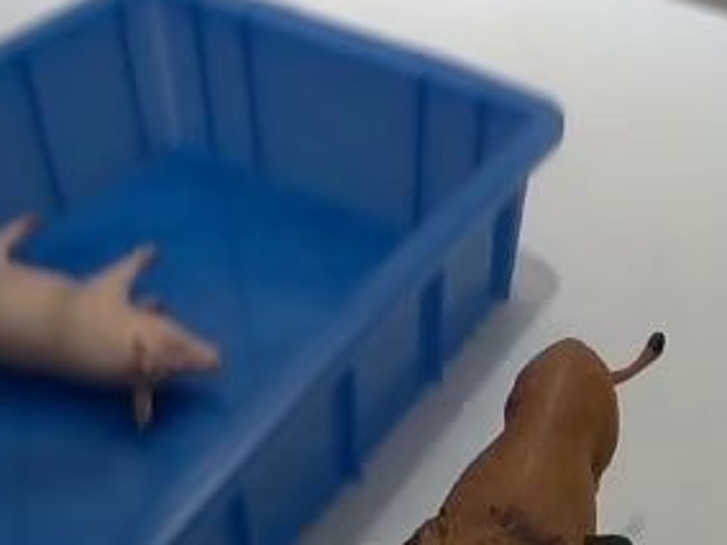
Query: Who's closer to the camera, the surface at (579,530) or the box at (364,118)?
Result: the surface at (579,530)
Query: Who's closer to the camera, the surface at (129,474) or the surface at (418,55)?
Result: the surface at (129,474)
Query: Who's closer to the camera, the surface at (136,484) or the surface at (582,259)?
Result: the surface at (136,484)
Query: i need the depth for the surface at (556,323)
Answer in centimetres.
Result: ~35.3 cm
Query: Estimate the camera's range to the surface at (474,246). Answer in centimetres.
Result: ~31.8 cm
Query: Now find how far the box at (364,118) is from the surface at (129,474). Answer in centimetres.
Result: ~14.8 cm
